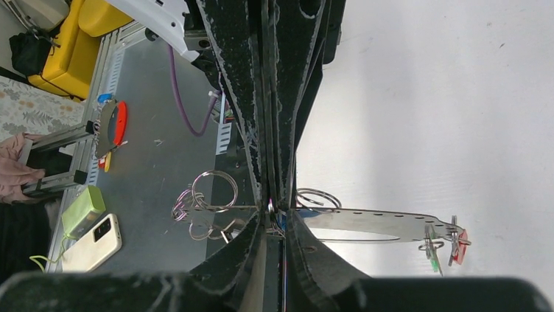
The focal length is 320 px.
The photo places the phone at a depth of 61.4 centimetres.
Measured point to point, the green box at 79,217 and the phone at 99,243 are 7.9 centimetres apart.
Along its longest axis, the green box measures 10.7 centimetres.
